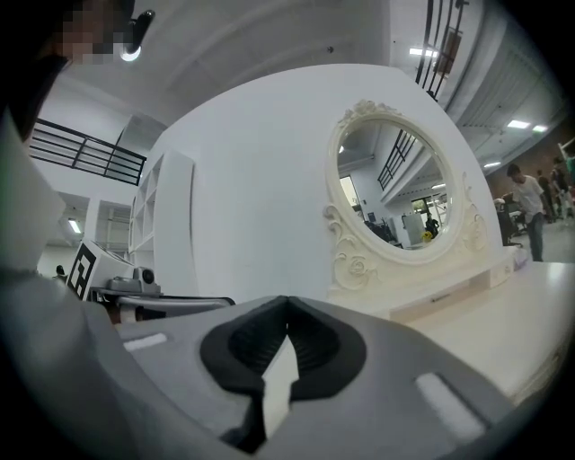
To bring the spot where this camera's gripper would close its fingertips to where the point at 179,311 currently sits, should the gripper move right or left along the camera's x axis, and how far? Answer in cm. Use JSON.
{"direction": "left", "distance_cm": 8.1}

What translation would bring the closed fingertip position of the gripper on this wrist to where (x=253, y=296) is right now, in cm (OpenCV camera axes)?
(-15.7, 26.1, 48.9)

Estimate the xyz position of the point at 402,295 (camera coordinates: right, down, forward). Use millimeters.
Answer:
(332, 189, 301)

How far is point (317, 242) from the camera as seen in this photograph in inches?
20.44

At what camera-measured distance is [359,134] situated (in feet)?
1.87

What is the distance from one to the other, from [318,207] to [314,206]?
0.01 metres

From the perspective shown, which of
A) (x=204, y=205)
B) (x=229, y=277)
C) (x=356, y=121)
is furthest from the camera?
(x=204, y=205)

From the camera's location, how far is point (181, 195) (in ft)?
2.57

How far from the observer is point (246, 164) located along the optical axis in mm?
695

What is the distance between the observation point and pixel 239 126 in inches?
30.46

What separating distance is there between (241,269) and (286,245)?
10.56 inches

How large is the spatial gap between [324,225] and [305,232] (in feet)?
0.26

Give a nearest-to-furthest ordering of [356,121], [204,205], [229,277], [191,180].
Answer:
[356,121] → [229,277] → [204,205] → [191,180]

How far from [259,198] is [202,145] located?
84.7cm

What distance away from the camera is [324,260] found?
1.645ft

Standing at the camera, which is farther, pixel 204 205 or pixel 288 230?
pixel 204 205

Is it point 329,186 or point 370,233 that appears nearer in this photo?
point 370,233

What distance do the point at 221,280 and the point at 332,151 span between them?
0.83m

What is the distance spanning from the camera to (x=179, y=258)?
691 mm

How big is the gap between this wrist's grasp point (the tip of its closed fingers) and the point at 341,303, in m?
0.37

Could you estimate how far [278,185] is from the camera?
60.5 centimetres

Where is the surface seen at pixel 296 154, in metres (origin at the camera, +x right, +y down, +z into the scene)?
(0.036, -0.359, 0.591)

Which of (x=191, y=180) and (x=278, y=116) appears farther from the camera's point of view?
(x=191, y=180)

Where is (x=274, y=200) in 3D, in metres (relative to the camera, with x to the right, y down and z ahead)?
(-0.063, -0.133, 0.606)

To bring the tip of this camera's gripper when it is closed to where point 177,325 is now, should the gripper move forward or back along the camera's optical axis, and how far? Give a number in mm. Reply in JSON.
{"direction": "back", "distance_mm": 64}

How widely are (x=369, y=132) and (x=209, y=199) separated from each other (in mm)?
1013

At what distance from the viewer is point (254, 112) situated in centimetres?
74.1
